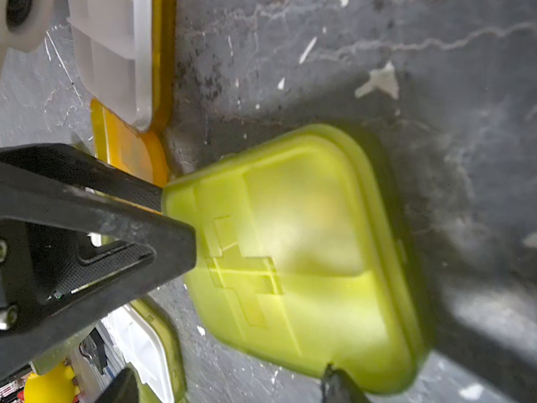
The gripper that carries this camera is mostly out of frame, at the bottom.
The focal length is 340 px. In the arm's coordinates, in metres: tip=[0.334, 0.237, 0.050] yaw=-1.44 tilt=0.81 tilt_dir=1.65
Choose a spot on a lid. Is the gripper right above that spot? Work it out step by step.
Lid: pixel (299, 286)
Where the gripper would land: (293, 334)
Offset right in the image: about 0.000 m
Offset up in the image: about 0.018 m
Image right, in the arm's axes = (cos(yaw), sin(yaw)) = (cos(-1.44), sin(-1.44)) = (0.130, -0.991)
Image up, in the arm's axes = (-sin(yaw), cos(yaw)) = (0.991, 0.130)
Move = offset right * image right + offset up * image up = 0.000 * (0.130, -0.991) + 0.018 * (0.991, 0.130) = (0.018, 0.002) m
Target = tip + move = (0.334, 0.237) + (0.018, 0.002) = (0.352, 0.239) m
Distance to move = sqrt(0.018^2 + 0.002^2) = 0.018 m
Lined up (within 0.02 m)? 0.018 < 0.02, so yes
